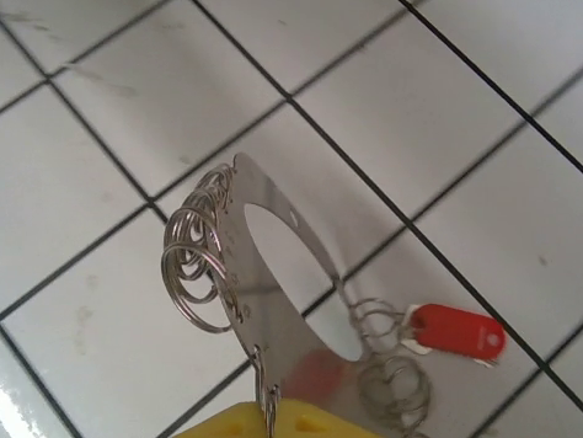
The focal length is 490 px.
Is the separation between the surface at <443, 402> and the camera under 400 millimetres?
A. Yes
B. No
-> A. Yes
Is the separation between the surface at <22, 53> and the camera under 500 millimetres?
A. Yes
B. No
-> A. Yes
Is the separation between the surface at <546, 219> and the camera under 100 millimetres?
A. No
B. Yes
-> A. No
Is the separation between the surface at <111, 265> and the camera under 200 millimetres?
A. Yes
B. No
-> B. No
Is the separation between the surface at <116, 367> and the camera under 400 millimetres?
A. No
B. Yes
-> B. Yes
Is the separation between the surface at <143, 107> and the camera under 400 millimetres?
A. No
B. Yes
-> B. Yes
